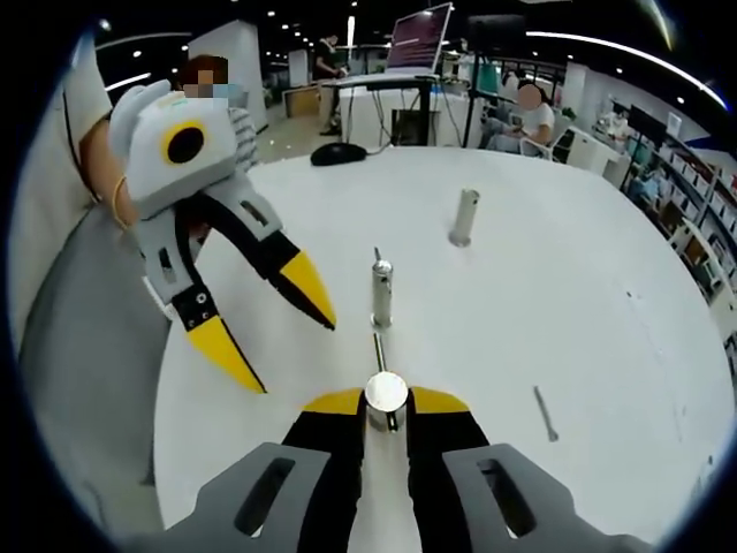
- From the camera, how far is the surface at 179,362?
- 0.163 m
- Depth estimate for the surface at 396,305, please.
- 0.213 m
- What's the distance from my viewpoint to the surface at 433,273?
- 0.238 m
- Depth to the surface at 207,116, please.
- 0.081 m
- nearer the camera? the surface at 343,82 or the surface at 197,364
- The surface at 197,364
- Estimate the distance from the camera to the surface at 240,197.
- 0.135 m
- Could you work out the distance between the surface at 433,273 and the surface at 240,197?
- 0.184 m
